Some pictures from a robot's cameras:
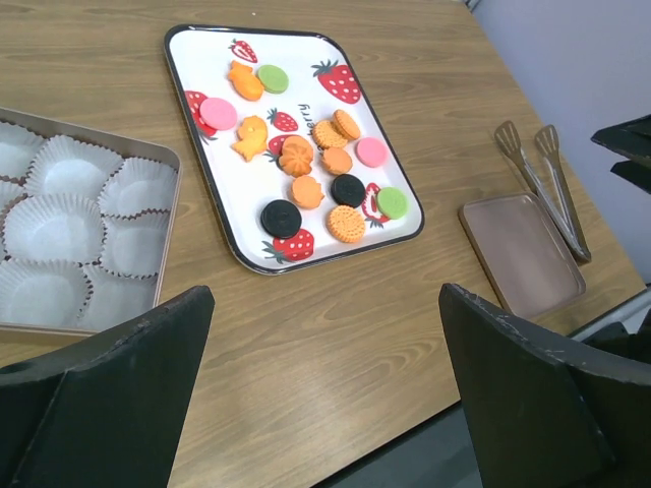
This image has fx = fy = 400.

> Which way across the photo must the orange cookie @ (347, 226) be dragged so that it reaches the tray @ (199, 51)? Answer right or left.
left
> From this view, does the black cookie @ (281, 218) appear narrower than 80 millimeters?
yes
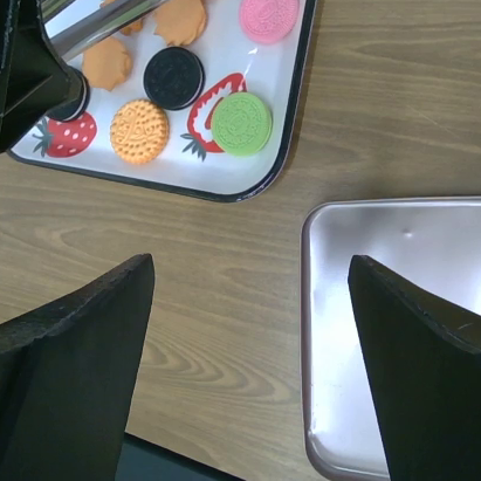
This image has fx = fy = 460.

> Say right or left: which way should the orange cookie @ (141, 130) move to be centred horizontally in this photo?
right
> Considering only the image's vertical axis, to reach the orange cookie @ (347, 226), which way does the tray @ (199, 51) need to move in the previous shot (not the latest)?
down
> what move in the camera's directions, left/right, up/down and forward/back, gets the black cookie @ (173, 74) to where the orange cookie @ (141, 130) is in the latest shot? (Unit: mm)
26 millimeters to the left, then 40 millimeters down, then 7 millimeters forward
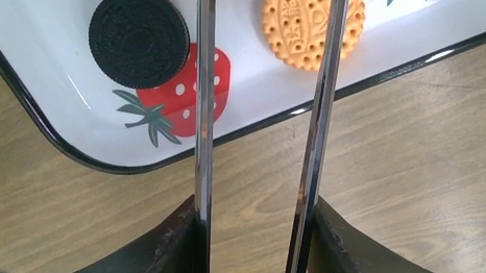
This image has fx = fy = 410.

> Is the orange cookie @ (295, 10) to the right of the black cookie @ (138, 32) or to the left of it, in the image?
right
